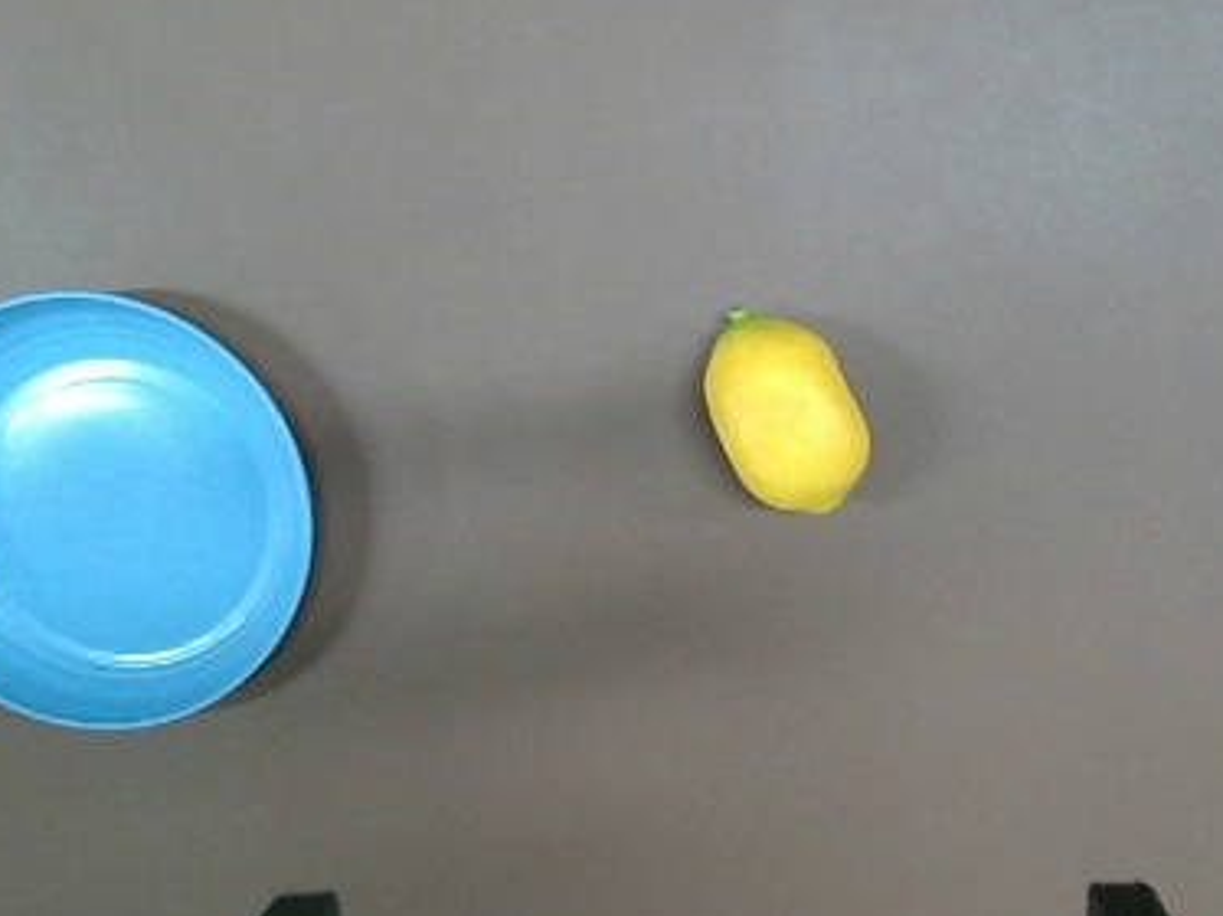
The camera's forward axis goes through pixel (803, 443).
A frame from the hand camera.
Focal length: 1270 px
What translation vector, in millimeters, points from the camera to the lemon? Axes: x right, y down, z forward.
[-6, -11, 510]

